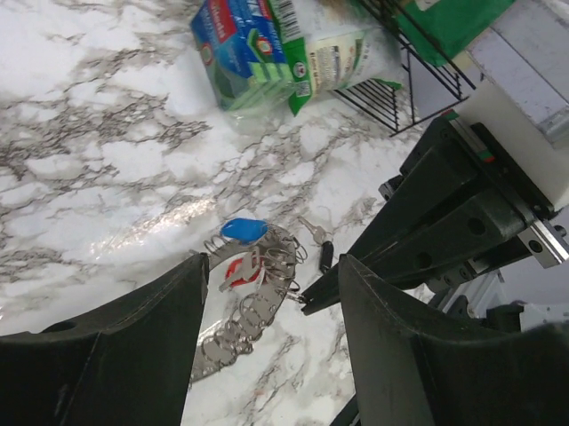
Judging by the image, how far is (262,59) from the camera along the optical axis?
1.254 ft

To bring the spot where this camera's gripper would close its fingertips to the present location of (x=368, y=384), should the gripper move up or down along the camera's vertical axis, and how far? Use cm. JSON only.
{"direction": "down", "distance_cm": 2.8}

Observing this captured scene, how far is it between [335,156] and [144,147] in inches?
11.57

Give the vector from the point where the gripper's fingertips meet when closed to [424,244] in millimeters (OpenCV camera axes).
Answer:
(72, -6, 16)

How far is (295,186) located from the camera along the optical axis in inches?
18.45

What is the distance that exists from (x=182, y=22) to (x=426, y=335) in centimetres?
45.7

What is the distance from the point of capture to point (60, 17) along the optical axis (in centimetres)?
32.2

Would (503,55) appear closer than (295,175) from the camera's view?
Yes

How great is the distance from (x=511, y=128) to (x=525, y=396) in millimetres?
133

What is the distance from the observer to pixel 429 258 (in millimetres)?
168

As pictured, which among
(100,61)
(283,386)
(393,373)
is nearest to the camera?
(393,373)

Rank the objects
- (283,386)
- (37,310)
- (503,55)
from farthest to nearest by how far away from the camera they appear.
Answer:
(283,386), (37,310), (503,55)

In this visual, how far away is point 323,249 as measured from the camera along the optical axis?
0.47 metres

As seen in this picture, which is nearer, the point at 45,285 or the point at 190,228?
the point at 45,285

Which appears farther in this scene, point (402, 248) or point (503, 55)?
point (402, 248)

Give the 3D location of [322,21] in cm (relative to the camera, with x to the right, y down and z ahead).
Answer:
(4.5, -24.7, 43.6)

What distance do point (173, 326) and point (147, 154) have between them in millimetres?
279

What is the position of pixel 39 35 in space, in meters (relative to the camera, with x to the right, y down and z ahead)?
(-0.220, -0.161, 0.306)

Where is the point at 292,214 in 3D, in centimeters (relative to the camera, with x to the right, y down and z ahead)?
(0.7, -0.4, 45.1)

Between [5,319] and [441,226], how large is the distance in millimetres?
293

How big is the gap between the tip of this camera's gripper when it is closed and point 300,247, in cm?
30.0

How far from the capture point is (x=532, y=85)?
0.10 m

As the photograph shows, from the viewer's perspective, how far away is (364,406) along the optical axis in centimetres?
10.2

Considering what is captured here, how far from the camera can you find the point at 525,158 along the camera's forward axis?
0.462 ft

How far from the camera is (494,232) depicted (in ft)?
0.45

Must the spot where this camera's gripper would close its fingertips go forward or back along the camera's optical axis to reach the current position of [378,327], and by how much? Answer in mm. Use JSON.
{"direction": "back", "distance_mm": 64}

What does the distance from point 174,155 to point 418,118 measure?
0.60 metres
